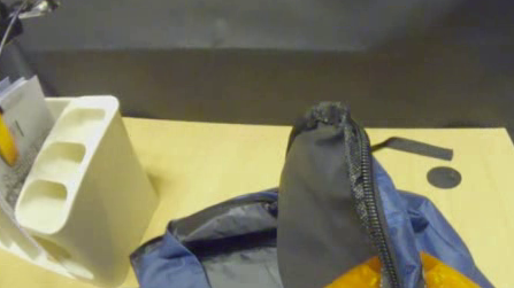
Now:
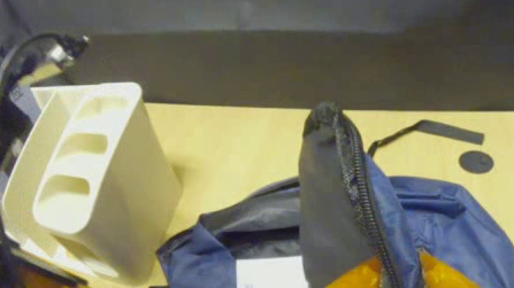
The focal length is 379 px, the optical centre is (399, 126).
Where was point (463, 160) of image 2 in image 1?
[431, 175]
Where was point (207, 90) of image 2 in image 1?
[185, 105]
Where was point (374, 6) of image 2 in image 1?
[342, 24]
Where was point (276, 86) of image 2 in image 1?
[248, 103]
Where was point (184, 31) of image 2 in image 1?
[163, 48]
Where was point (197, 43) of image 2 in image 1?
[175, 59]
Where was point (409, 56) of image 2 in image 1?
[378, 74]
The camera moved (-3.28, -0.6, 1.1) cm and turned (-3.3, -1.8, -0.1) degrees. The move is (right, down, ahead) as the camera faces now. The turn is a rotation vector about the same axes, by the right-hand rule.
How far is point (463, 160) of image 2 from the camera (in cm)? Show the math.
Same point in image 1: (431, 175)
Lens distortion: too large to triangulate
Depth by eye ≈ 59.4 cm
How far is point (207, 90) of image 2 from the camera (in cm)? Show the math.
Same point in image 1: (185, 105)
Lens distortion: too large to triangulate
Depth by eye ≈ 69.6 cm
